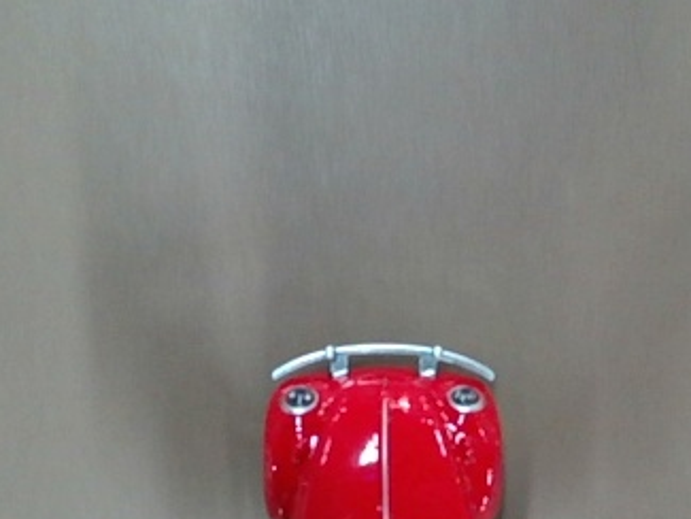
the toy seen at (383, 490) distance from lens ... 5.3 in
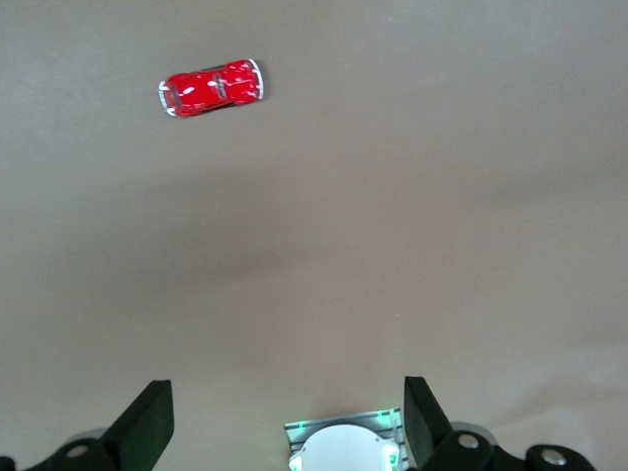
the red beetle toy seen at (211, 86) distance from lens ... 17.1 in
